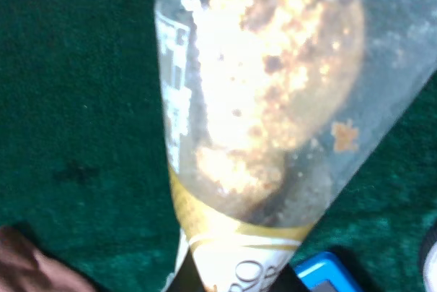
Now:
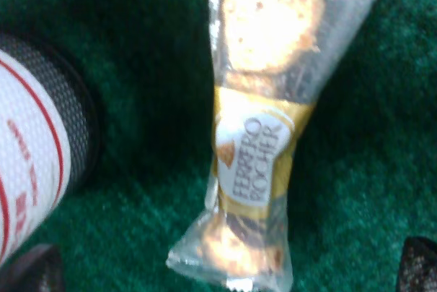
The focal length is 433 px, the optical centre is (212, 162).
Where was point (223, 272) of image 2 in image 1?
out of view
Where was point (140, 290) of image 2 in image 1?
out of view
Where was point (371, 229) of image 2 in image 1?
out of view
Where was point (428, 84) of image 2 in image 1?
out of view
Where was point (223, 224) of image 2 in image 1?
out of view
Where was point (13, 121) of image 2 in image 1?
out of view
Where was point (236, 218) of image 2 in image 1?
out of view
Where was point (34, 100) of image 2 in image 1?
out of view
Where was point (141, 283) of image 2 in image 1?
out of view
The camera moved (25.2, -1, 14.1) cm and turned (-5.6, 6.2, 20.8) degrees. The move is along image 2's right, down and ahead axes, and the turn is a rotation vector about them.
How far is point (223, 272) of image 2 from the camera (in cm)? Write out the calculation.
In image 1: out of view, so can't triangulate
Depth ≈ 17.4 cm
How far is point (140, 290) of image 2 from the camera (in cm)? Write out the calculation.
In image 1: out of view, so can't triangulate
Depth ≈ 21.6 cm
